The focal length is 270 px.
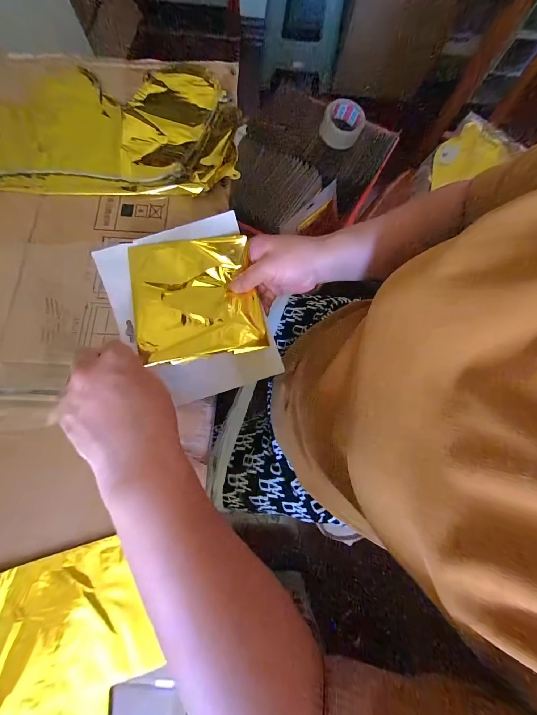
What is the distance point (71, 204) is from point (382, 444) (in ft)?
1.45

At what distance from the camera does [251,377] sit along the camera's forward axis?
301 millimetres

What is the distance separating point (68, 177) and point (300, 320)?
1.341 ft

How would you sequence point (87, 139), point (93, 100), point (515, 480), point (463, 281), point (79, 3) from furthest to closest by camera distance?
point (87, 139)
point (93, 100)
point (79, 3)
point (463, 281)
point (515, 480)

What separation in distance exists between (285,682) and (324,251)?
0.32 m

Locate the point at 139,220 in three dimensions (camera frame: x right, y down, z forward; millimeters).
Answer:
(-170, -185, 327)

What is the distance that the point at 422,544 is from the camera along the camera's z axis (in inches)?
6.10

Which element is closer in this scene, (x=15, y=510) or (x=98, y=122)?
(x=15, y=510)

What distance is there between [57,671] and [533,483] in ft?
1.30

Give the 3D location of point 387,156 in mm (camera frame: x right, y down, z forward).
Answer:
(308, -538, 673)

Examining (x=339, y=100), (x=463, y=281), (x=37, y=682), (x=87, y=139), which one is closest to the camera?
(x=463, y=281)

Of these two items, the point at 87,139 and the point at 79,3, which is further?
the point at 87,139

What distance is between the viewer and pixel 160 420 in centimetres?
18.9

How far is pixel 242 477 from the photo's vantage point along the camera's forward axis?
0.48 metres

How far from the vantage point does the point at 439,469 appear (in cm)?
15.6

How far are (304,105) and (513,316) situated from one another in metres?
0.74

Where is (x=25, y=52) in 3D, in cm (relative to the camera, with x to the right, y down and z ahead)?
(-37.7, -47.6, 34.8)

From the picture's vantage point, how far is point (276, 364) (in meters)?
0.30

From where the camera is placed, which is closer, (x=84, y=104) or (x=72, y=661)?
(x=72, y=661)

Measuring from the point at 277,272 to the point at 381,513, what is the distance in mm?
216

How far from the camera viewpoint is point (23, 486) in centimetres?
27.1

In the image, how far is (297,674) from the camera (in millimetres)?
176

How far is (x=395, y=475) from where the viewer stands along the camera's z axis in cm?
17.5
